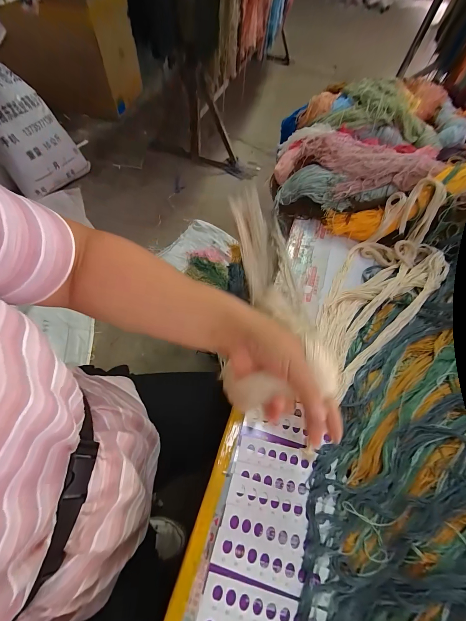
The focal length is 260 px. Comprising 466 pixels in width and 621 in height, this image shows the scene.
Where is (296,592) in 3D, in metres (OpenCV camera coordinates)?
(0.063, 0.279, 0.259)

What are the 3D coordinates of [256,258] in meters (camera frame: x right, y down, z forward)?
(0.049, -0.110, 0.550)

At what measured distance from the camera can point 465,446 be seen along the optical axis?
0.917 feet

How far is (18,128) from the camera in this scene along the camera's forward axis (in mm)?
1117

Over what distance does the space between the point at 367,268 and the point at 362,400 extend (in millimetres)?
251

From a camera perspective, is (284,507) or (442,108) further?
(442,108)

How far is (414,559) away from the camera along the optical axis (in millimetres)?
249

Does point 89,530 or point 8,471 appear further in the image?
point 89,530

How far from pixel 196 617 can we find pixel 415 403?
0.320 meters

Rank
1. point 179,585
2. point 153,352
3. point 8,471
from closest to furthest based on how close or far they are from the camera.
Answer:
point 8,471, point 179,585, point 153,352

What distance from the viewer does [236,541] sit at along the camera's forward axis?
0.277m

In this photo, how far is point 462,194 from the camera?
433 millimetres

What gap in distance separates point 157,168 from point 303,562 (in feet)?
5.942

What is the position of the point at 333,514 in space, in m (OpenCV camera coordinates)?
(0.112, 0.227, 0.292)

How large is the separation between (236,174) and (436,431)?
1.631 m

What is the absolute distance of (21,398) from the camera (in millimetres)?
184

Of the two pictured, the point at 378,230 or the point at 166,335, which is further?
the point at 378,230

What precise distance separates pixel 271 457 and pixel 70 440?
22.0 centimetres

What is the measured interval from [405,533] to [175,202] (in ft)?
5.175

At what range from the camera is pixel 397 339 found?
381 millimetres

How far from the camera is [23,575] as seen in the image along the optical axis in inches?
8.05

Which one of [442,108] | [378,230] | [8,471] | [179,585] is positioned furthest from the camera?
[442,108]

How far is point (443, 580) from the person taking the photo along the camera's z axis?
0.769 ft
